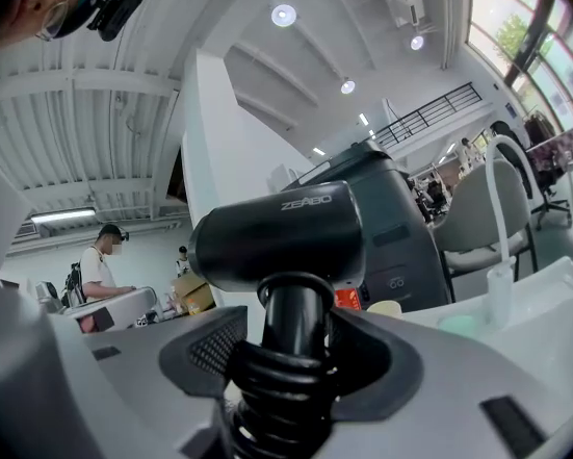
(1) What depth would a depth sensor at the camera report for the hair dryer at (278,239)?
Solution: It's 10.2 cm away.
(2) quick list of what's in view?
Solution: A black ZEABO hair dryer, gripper jaws, a big dark bin-like container, a chair, a cardboard box, a white pillar and some people.
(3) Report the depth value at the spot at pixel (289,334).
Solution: Around 8.1 cm.
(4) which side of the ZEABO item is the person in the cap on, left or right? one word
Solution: Left
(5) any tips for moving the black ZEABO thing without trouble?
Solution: Grip it firmly by the handle and keep the coiled part below from snagging.
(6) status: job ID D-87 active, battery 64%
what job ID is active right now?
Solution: The active job ID is D-87.
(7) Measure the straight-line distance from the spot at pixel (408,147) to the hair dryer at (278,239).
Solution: Roughly 622.2 cm.
